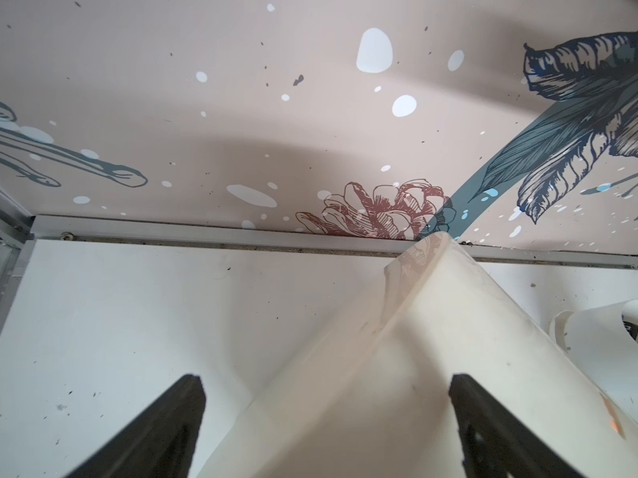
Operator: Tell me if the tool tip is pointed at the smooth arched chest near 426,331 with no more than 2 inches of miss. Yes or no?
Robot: yes
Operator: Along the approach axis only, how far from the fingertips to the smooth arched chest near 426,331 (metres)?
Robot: approximately 0.018 metres
